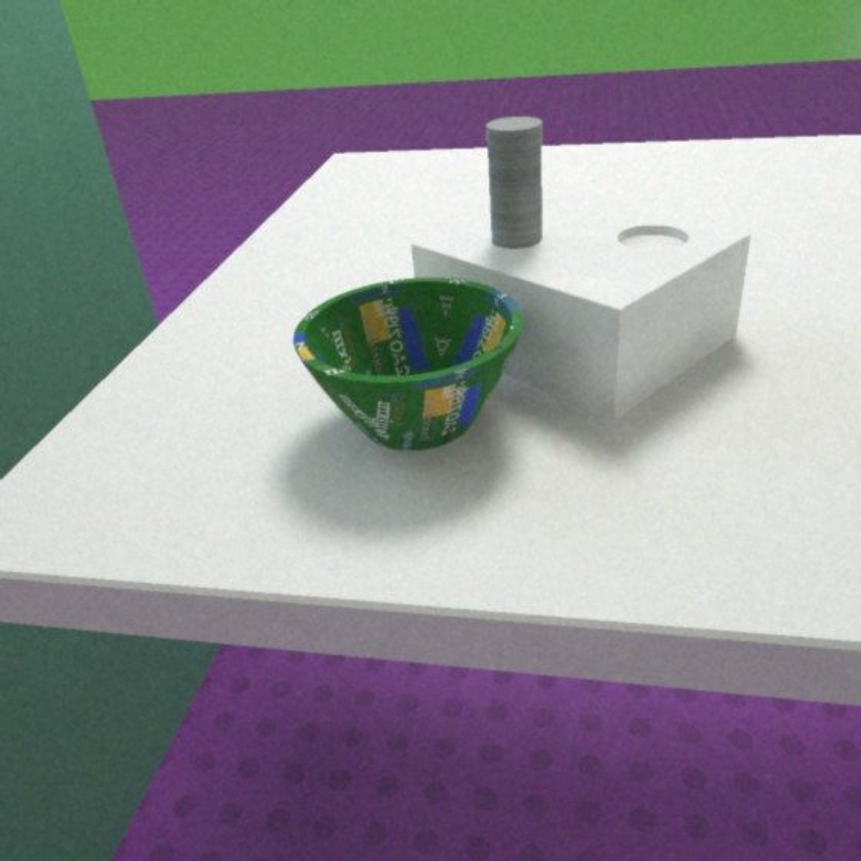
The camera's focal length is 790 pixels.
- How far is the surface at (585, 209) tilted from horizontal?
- 0 degrees
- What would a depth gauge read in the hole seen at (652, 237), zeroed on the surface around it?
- 0.5 centimetres
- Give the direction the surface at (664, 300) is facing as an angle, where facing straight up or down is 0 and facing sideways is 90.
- 90 degrees
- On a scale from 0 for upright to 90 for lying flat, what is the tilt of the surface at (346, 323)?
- 22 degrees
